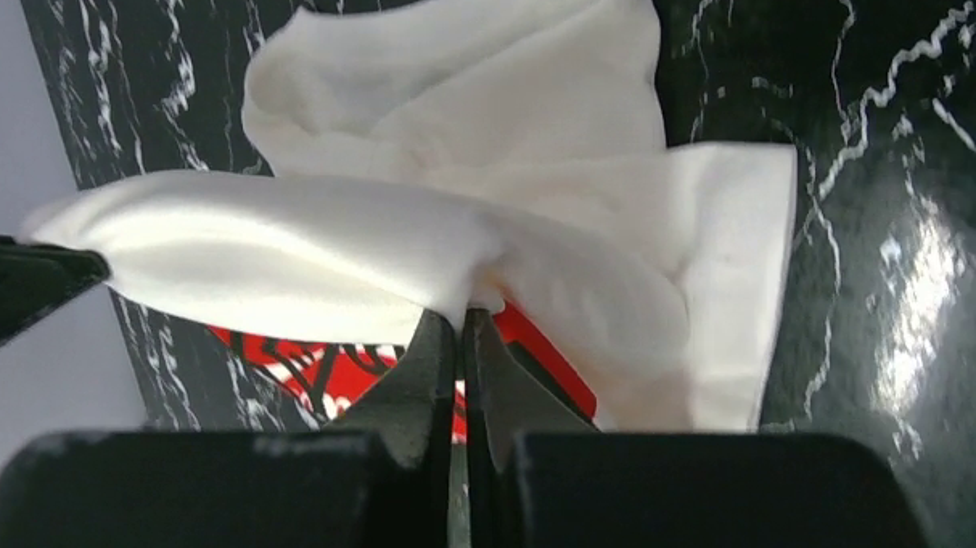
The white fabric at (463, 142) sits 6 inches from the gripper's fingertips.
